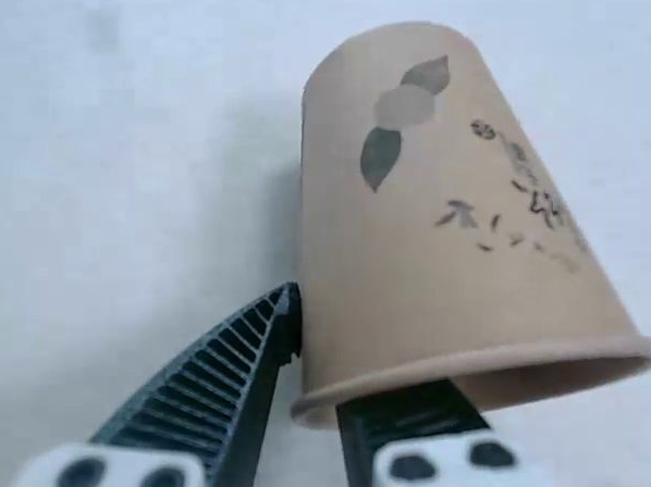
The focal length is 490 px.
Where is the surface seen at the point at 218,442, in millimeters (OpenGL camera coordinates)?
(-19, -35, -88)

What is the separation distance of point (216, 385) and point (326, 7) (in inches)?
6.66

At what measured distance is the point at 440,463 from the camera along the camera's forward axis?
7.8 cm

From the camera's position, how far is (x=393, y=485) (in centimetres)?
7.5

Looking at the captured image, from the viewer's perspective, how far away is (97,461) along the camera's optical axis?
0.08m

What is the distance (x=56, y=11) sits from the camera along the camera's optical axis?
0.608 ft

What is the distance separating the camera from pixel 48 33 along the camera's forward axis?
0.600ft

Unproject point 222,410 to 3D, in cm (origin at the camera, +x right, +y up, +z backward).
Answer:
(-2.0, -3.2, -9.5)

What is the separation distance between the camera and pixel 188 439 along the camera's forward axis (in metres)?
0.09

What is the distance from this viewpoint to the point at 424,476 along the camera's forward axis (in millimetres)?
78

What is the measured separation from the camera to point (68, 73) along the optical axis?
0.591ft

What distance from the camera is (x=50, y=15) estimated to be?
0.606ft

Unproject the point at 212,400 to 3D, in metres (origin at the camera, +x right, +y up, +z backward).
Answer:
(-0.022, -0.030, -0.096)
